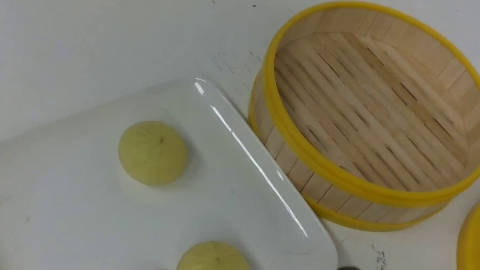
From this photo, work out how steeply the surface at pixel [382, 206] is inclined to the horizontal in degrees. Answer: 90
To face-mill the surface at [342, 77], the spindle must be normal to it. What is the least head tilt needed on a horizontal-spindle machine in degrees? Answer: 89
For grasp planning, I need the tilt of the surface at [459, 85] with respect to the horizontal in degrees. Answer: 80
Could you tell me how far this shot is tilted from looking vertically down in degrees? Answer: 37
